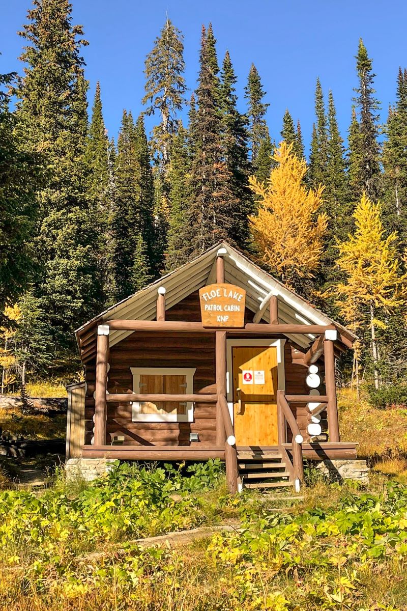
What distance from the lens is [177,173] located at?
5431cm

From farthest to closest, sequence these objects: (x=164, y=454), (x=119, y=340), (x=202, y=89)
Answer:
(x=202, y=89) > (x=119, y=340) > (x=164, y=454)

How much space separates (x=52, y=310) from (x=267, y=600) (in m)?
26.5

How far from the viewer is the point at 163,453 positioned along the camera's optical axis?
11.1m

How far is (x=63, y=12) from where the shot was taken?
35125 mm

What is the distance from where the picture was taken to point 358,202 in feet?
131

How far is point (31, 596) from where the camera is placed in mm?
4941

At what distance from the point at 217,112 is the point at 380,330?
18.1 metres

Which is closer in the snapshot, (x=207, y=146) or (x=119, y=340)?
(x=119, y=340)

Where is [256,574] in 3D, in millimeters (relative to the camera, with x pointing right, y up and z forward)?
(529, -2701, 5520)

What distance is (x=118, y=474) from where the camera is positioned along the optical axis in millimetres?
10141

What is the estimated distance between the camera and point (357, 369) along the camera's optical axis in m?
30.9

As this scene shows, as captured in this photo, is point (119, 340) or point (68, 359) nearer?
point (119, 340)

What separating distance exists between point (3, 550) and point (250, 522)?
313 cm

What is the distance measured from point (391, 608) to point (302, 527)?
1.97 meters

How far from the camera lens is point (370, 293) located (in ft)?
105

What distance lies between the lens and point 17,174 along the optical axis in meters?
15.0

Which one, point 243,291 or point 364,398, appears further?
point 364,398

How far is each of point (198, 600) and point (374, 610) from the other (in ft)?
5.02

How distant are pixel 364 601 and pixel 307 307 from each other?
8.18 metres

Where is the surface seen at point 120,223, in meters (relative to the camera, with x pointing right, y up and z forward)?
(-7.41, 7.27, 48.94)

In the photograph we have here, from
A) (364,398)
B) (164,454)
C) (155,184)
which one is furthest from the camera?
(155,184)

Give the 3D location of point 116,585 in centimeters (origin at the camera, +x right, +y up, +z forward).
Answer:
(-79, -254, 499)
